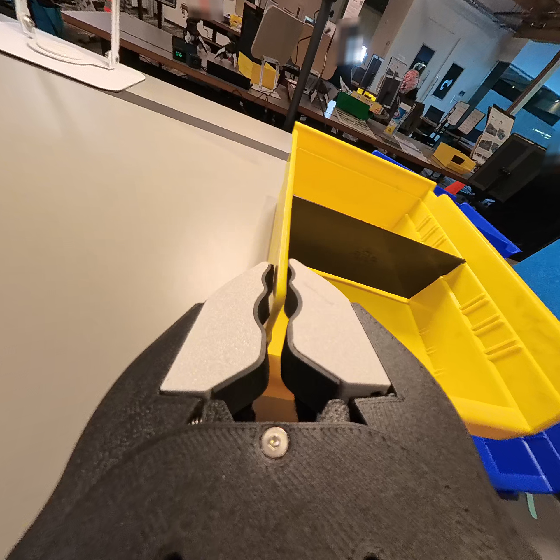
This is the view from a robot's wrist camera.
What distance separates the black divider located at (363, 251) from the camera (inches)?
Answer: Its depth is about 9.7 in.
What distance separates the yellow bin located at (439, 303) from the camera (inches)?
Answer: Its depth is about 9.9 in.
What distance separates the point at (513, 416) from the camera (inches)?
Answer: Its depth is about 6.4 in.
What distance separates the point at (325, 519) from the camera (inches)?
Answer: Its depth is about 1.6 in.
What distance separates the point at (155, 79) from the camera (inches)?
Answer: Its depth is about 20.2 in.
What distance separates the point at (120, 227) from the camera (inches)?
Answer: Its depth is about 8.7 in.
